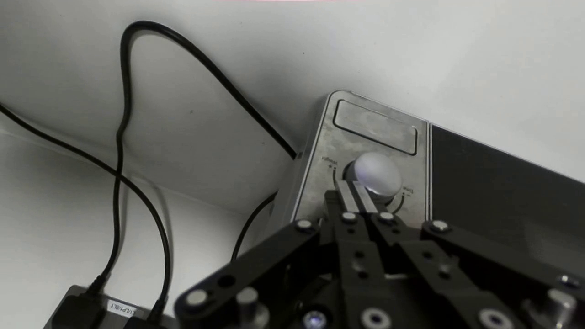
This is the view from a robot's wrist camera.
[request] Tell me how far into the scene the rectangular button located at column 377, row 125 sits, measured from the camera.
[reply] 21.7 cm
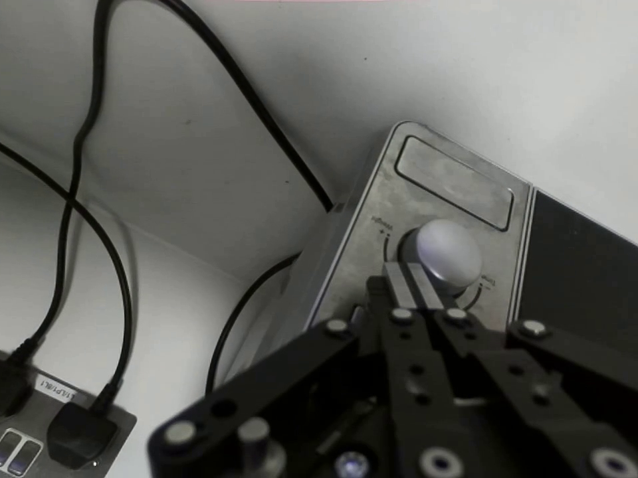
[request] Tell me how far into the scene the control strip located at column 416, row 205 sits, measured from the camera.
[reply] 20.1 cm
